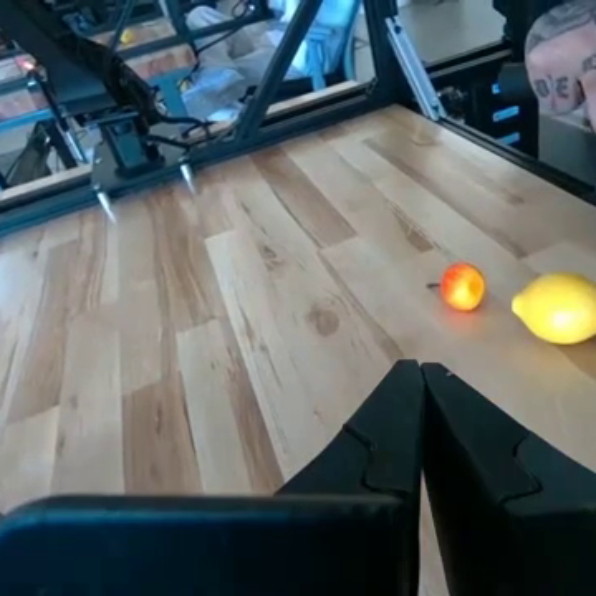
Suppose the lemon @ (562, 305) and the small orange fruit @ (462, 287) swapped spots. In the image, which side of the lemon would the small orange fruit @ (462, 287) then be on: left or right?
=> right
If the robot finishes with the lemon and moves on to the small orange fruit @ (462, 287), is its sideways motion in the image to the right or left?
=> left
